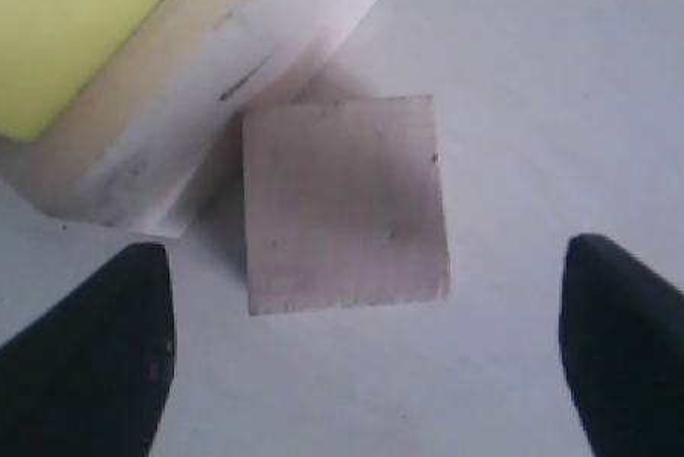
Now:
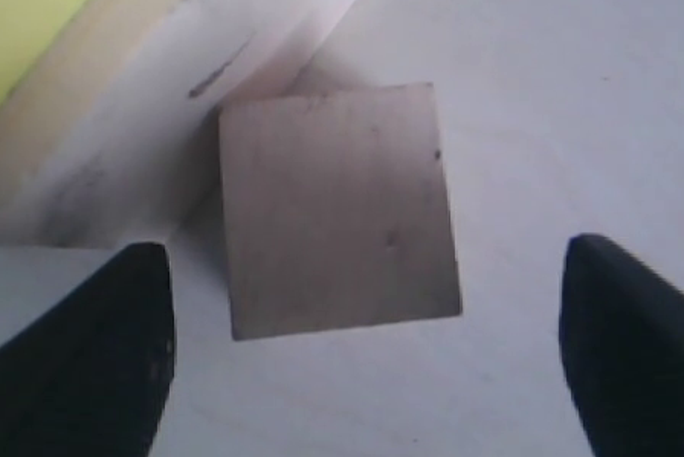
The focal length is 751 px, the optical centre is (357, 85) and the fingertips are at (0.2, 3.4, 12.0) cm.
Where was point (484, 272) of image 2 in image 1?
[474, 264]
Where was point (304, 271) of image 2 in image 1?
[314, 255]
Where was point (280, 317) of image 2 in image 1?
[291, 295]
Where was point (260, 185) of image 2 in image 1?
[277, 180]
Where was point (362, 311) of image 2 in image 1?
[364, 292]
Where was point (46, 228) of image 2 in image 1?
[99, 208]
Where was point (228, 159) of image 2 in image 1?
[249, 156]
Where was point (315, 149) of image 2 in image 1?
[326, 149]
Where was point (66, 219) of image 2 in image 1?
[113, 202]
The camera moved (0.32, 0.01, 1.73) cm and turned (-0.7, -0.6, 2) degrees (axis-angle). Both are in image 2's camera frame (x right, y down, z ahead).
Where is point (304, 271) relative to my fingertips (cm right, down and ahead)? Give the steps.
Match in image 1: (314, 255)
Lens distortion: small
Without the rotation = (314, 255) rotated by (0.7, 0.6, -2) degrees = (328, 247)
Disparity in x = 328 - 304 = 24 px
Pixels from centre = 328 - 357 = -29 px
Depth = (focal length * move right - pixels from centre * move ahead) / disparity = (751 * 0.32 - (-29) * 1.73) / 24 = (240.32 - (-50.17)) / 24 = 290.49 / 24 = 12.1 cm
Right of the camera = (x - centre x) * depth / focal length = (304 - 357) * 12.1 / 751 = -0.9 cm
Down from the camera = (y - centre y) * depth / focal length = (271 - 85) * 12.1 / 751 = 3.0 cm
Offset = (right, down, depth) - fingertips = (-0.9, 3.0, 12.1) - (0.2, 3.4, 12.0) = (-1.1, -0.4, 0.1) cm
Between the fingers? yes
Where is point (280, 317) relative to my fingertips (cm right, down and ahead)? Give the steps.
Match in image 1: (291, 295)
Lens distortion: small
Without the rotation = (291, 295) rotated by (0.7, 0.6, -2) degrees = (306, 287)
Disparity in y = 287 - 317 = -30 px
Pixels from centre = 287 - 85 = 202 px
Depth = (focal length * move down - pixels from centre * move ahead) / disparity = (751 * 0.01 - 202 * 1.73) / (-30) = (7.51 - 349.46) / (-30) = -341.95 / (-30) = 11.4 cm
Right of the camera = (x - centre x) * depth / focal length = (280 - 357) * 11.4 / 751 = -1.2 cm
Down from the camera = (y - centre y) * depth / focal length = (317 - 85) * 11.4 / 751 = 3.5 cm
Offset = (right, down, depth) - fingertips = (-1.2, 3.5, 11.4) - (0.2, 3.4, 12.0) = (-1.4, 0.1, -0.6) cm
Between the fingers? yes
